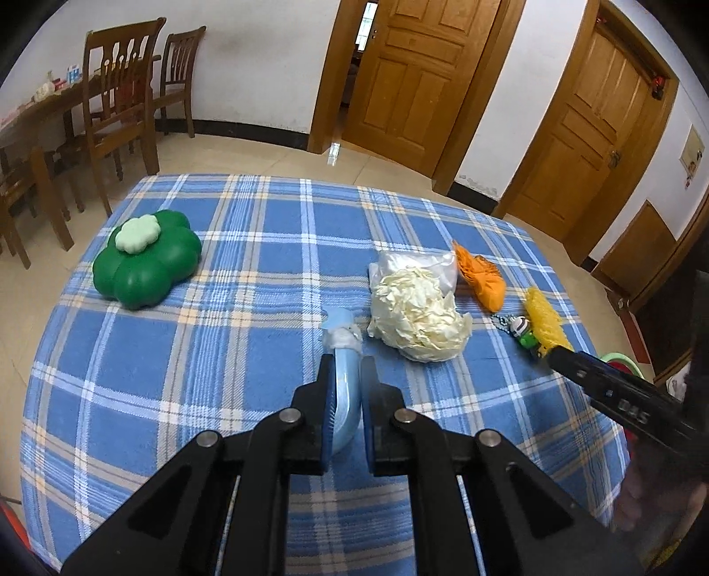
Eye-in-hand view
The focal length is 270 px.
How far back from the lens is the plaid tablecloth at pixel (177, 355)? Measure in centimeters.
~14.0 centimeters

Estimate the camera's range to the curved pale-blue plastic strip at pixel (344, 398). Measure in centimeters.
~10.6 centimeters

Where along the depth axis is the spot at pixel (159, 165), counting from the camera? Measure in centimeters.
~127.8 centimeters

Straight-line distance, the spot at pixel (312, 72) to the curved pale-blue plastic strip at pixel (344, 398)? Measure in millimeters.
~1810 millimeters

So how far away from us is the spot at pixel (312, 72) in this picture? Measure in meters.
~1.248 meters

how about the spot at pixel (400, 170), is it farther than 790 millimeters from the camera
yes

